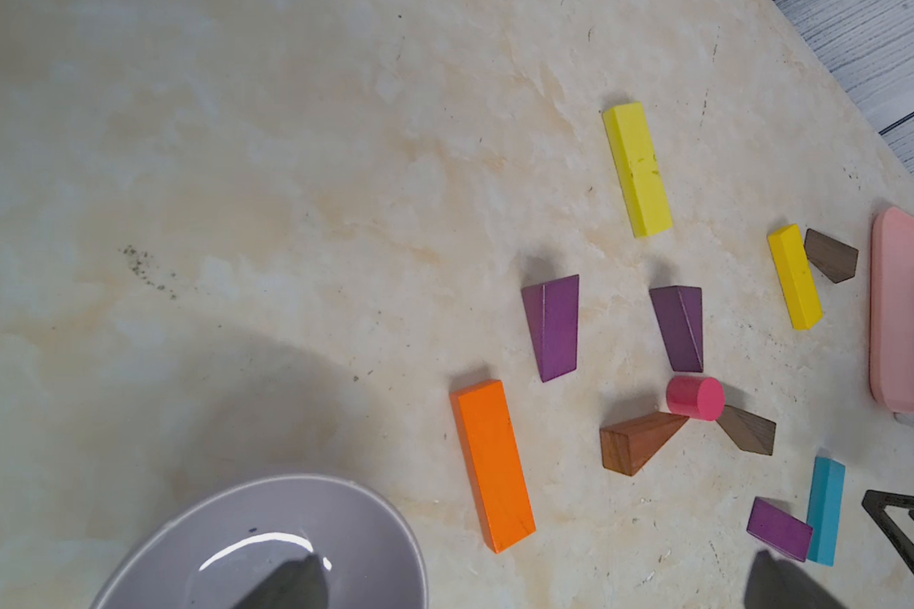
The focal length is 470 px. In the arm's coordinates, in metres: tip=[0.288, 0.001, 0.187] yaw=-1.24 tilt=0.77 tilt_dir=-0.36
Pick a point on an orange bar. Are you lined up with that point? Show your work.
Orange bar: pixel (480, 402)
Going straight down, the gripper lands at: (343, 441)
Error right in the picture ~ 0.072 m
Error up in the picture ~ 0.016 m
Picture right, in the arm's axes = (cos(yaw), sin(yaw)) = (cos(-1.24), sin(-1.24)) = (0.325, -0.946)
Picture up, in the arm's axes = (-sin(yaw), cos(yaw)) = (0.946, 0.325)
Move = error right * picture right + error up * picture up = 0.072 * (0.325, -0.946) + 0.016 * (0.946, 0.325) = (0.039, -0.063) m
New position = tip + move = (0.288, 0.001) + (0.039, -0.063) = (0.327, -0.062) m
Distance to move = sqrt(0.039**2 + (-0.063)**2) = 0.074 m
Lined up (within 0.02 m)? 0.074 >= 0.02, so no
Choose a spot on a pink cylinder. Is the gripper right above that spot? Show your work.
Pink cylinder: pixel (692, 393)
Going straight down, the gripper lands at: (343, 441)
Error right in the picture ~ 0.234 m
Error up in the picture ~ 0.015 m
Picture right, in the arm's axes = (cos(yaw), sin(yaw)) = (cos(-1.24), sin(-1.24)) = (0.325, -0.946)
Picture up, in the arm's axes = (-sin(yaw), cos(yaw)) = (0.946, 0.325)
Move = error right * picture right + error up * picture up = 0.234 * (0.325, -0.946) + 0.015 * (0.946, 0.325) = (0.090, -0.216) m
New position = tip + move = (0.288, 0.001) + (0.090, -0.216) = (0.378, -0.215) m
Distance to move = sqrt(0.090**2 + (-0.216)**2) = 0.234 m
Lined up (within 0.02 m)? 0.234 >= 0.02, so no
